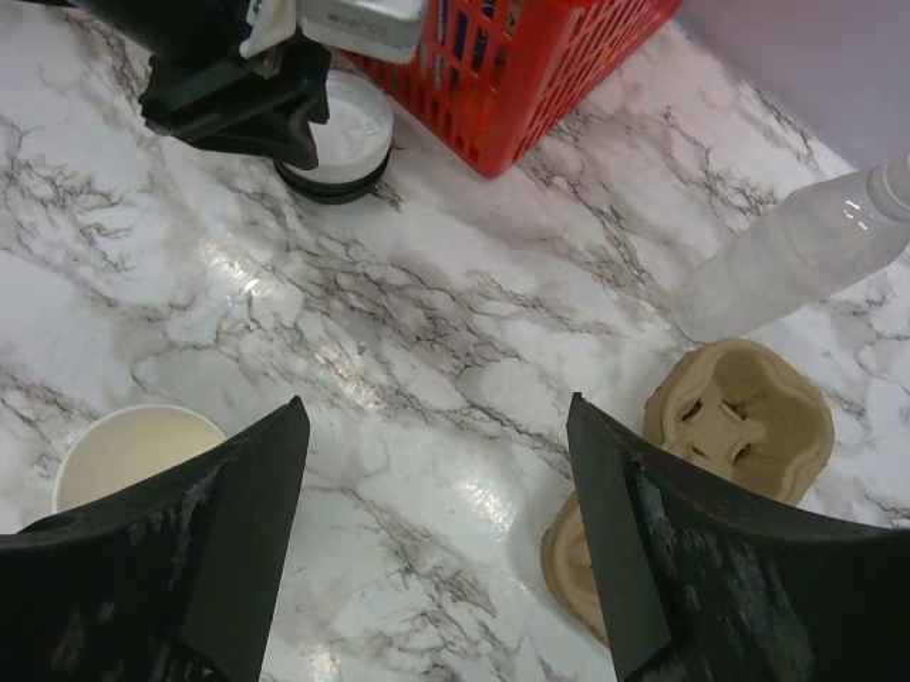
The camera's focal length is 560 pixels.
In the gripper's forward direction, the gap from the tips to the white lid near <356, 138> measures 12.1 in.
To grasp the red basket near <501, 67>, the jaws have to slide right.
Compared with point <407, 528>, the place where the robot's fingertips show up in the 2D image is higher.
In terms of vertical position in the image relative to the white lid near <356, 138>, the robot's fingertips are further down.
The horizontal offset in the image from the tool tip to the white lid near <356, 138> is 2.7 in left.
